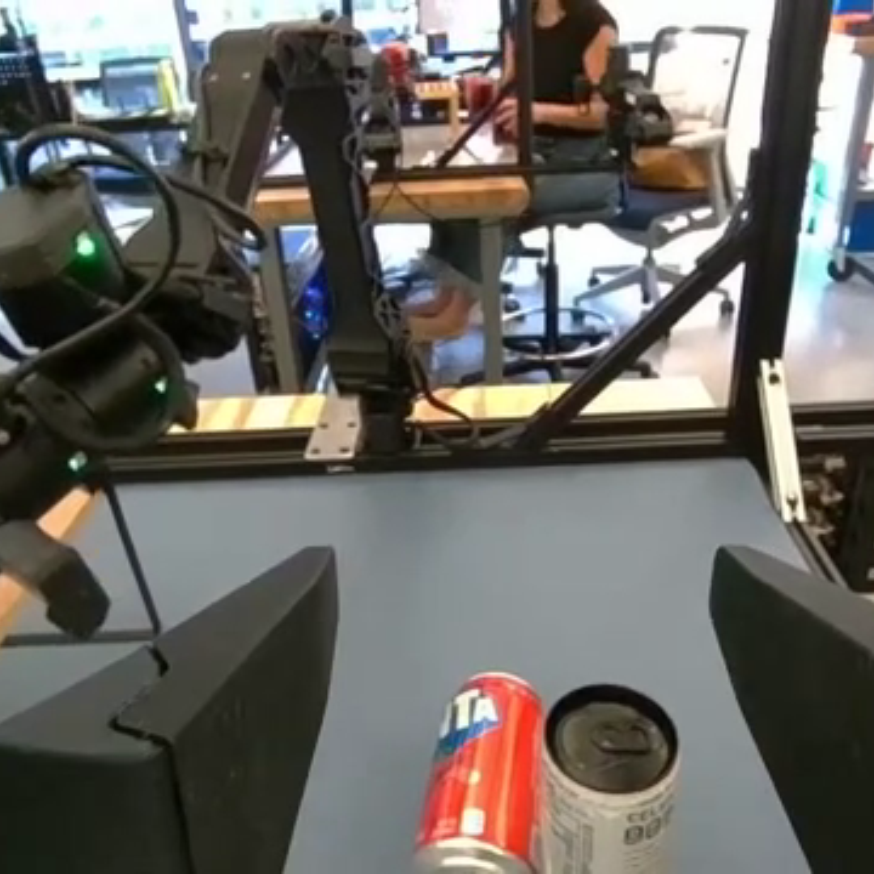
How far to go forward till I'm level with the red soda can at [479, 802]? 20.5 centimetres.
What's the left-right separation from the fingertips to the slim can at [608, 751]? Close to 5.1 centimetres right.
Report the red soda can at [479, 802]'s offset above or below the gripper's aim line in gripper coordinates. You'd move 24.1 centimetres down.
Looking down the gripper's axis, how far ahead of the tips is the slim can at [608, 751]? Close to 15.2 centimetres.
